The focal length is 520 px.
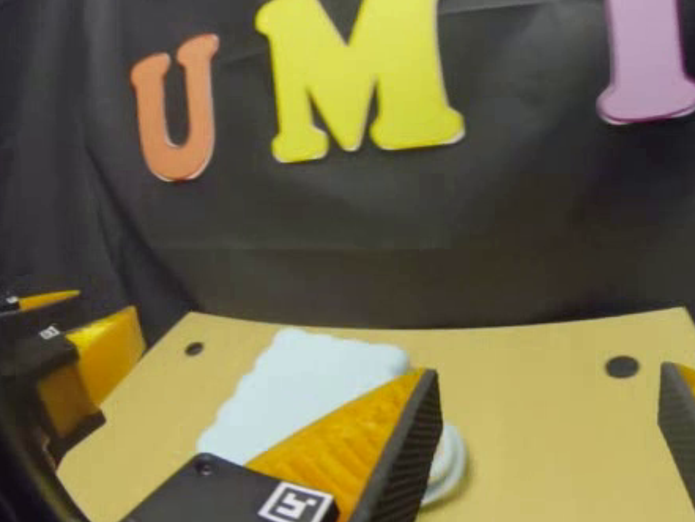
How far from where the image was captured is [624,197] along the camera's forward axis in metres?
0.699

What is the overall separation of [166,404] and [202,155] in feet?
1.730

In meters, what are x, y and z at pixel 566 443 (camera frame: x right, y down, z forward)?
(0.262, 0.278, 0.593)

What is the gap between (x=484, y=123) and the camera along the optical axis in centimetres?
73.5

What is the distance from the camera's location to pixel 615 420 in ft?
1.955

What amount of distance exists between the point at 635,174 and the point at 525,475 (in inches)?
20.52

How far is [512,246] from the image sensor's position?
2.651 ft

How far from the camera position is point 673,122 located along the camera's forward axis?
0.617 metres

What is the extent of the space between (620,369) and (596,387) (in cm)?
5.3

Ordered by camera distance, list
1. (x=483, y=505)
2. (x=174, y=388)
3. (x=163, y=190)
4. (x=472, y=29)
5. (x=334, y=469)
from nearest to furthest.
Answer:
(x=334, y=469), (x=483, y=505), (x=472, y=29), (x=174, y=388), (x=163, y=190)

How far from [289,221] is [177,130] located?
327 mm

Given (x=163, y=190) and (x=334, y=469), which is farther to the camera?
(x=163, y=190)

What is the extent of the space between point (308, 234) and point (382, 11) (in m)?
0.452

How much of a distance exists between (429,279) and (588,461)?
45.0cm

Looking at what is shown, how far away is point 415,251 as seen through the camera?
880 mm

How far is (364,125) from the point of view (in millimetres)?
819

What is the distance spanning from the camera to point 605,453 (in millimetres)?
550

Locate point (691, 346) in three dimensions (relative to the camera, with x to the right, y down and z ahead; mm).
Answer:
(510, 164, 658)

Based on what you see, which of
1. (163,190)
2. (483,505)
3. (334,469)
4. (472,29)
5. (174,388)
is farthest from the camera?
(163,190)

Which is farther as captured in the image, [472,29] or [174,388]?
[174,388]

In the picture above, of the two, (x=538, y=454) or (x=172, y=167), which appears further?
(x=172, y=167)

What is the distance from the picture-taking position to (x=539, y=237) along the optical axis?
2.565 feet

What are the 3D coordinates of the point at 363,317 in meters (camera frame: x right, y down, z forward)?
(0.027, 0.120, 0.986)
